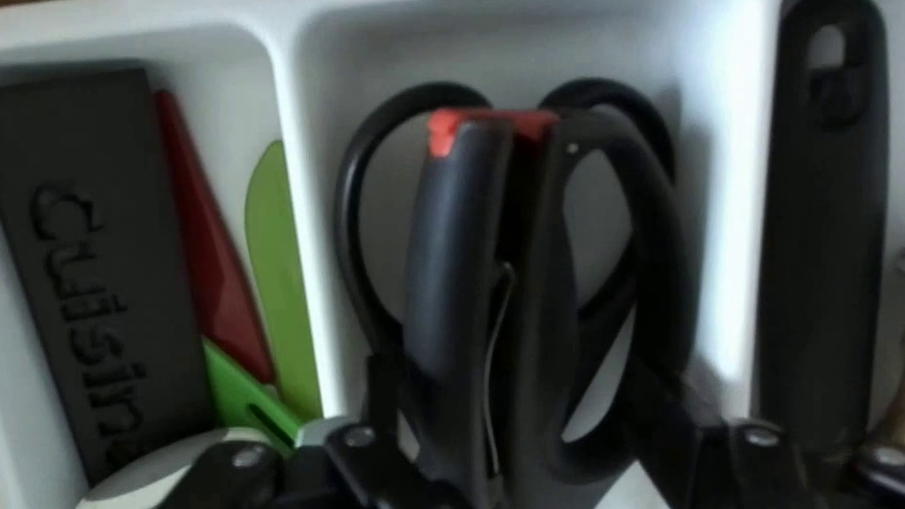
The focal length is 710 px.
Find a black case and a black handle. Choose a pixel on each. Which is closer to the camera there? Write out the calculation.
Black case: at (85, 260), depth ≈ 18.6 cm
Black handle: at (821, 220), depth ≈ 16.5 cm
Compare the depths: 16.5 < 18.6
Closer to the camera: black handle
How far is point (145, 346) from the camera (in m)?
0.198
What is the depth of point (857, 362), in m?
0.174
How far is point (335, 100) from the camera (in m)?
0.161
